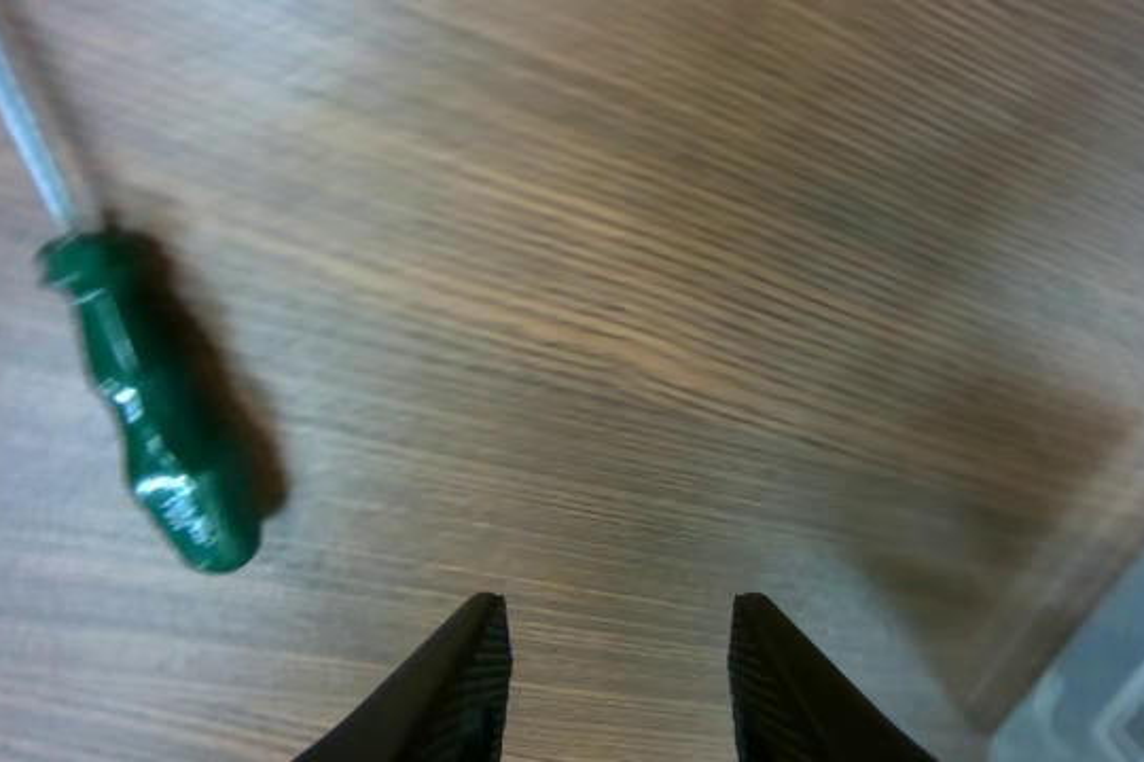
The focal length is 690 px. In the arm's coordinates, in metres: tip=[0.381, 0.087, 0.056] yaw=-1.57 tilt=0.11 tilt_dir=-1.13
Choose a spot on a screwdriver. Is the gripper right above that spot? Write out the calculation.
Screwdriver: at (189, 473)
Going straight down, the gripper lands at: (592, 407)
Gap right in the picture ≈ -0.082 m
Gap up in the picture ≈ -0.003 m
Picture right, in the arm's axes = (cos(yaw), sin(yaw)) = (cos(-1.57), sin(-1.57)) = (0.001, -1.000)
Picture up, in the arm's axes = (-sin(yaw), cos(yaw)) = (1.000, 0.001)
Move = gap right × picture right + gap up × picture up = -0.082 × (0.001, -1.000) + (-0.003) × (1.000, 0.001) = (-0.003, 0.082) m
Goal = tip + move = (0.381, 0.087) + (-0.003, 0.082) = (0.378, 0.169) m
Length of the move = √((-0.003)² + 0.082²) = 0.082 m
Lined up (within 0.02 m)? 0.082 ≥ 0.02, so no
